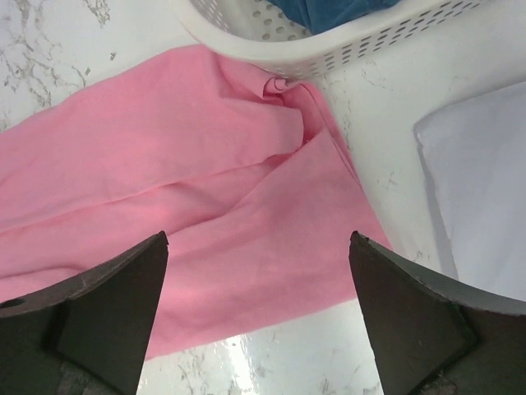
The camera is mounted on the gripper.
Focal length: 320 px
Determine how far the end effector tips are from the white sheet at pixel [485, 182]. I need it in inches. Roughly is fine. Format: JSON Answer: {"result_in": 6}
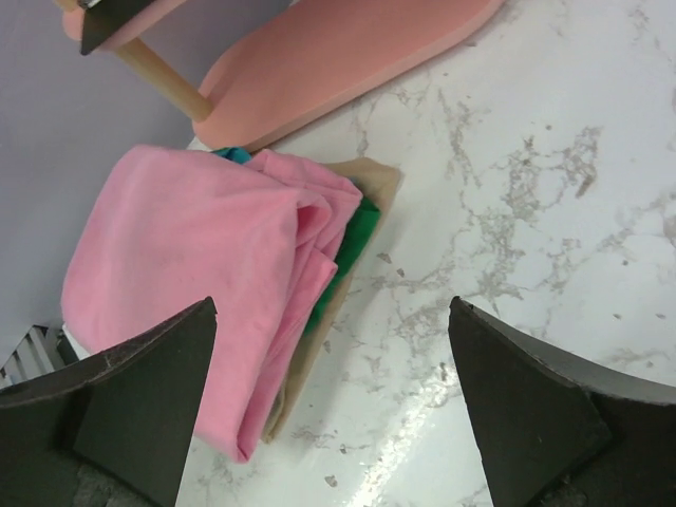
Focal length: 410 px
Determine how far the end effector tips are from the teal t-shirt at pixel [357, 238]. I need it in inches. Roughly is fine. Format: JSON Answer: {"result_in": 8}
